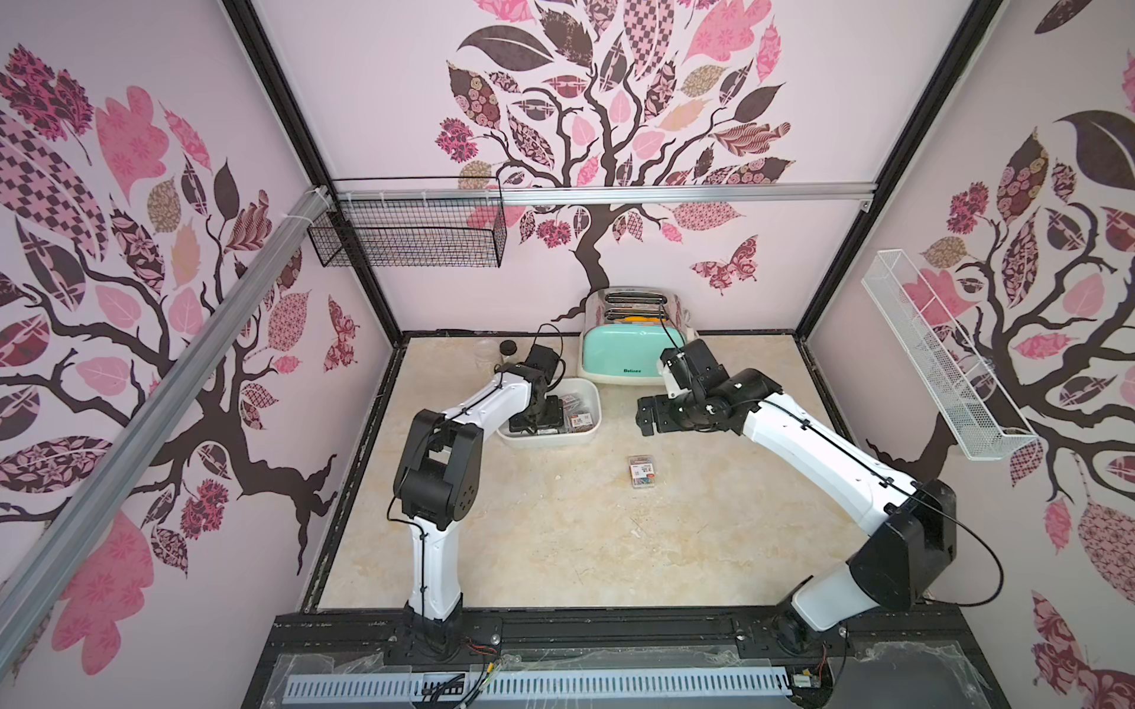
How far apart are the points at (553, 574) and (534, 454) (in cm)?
26.4
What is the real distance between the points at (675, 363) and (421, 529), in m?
0.427
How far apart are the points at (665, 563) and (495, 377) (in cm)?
49.6
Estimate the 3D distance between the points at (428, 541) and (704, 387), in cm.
43.6
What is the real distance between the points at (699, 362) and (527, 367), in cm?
30.4
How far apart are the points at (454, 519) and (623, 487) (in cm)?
48.1
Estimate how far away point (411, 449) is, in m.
0.547
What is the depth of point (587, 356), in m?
1.050
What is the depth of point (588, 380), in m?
1.051
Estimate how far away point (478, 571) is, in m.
0.835
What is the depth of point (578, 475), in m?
0.959
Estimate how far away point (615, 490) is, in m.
0.936
